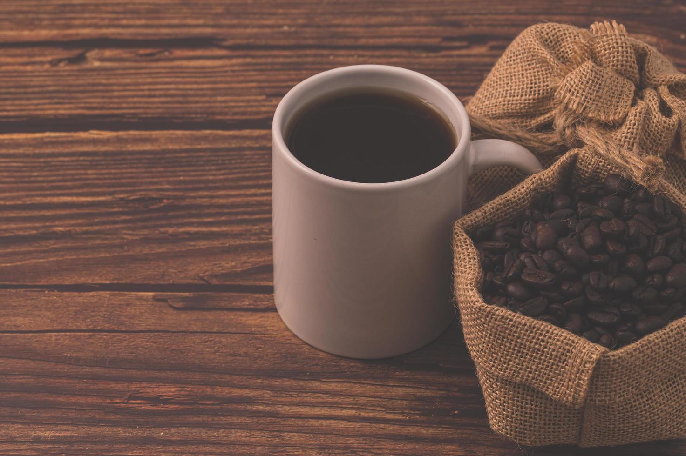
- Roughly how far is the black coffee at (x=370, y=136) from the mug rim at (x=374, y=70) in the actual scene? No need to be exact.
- 30 mm
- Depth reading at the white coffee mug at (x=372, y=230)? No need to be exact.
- 517 mm
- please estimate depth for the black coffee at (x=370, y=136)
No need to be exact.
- 550 mm
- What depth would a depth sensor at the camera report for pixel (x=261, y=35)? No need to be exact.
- 725 mm
